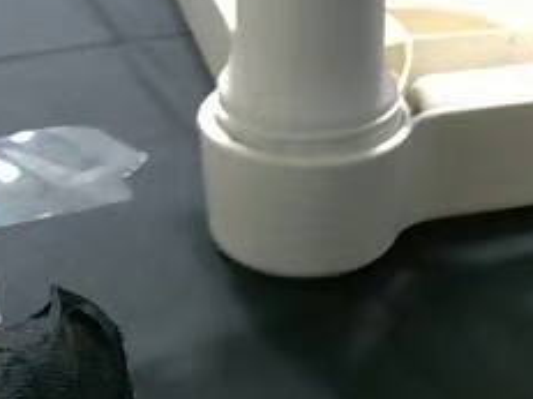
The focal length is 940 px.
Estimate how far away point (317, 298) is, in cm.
24.1
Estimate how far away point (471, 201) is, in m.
0.27
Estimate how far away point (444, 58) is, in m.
0.27
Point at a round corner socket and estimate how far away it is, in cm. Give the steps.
Position in the image: (296, 215)
Edge pixels: (207, 183), (410, 188)
Size in the image = √((410 - 207)² + (188 - 183)²) = 203 px
True size ≈ 5.3 cm
Depth = focal length · true size / size in the image = 940 · 5.3 / 203 = 24.5 cm
